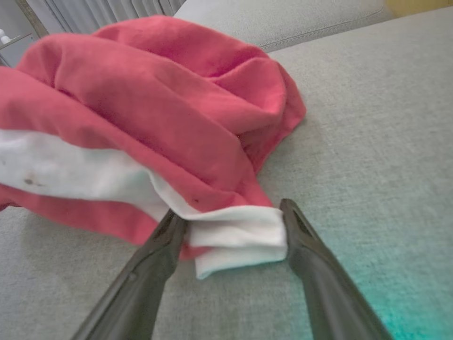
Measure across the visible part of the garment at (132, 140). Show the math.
Actual span: about 11.4 cm
Edges: (104, 232), (171, 17)
Span in pixels = sqrt((171 - 104)^2 + (232 - 17)^2) = 225 px
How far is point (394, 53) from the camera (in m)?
0.184
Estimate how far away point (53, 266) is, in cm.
12.7
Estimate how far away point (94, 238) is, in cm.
13.1
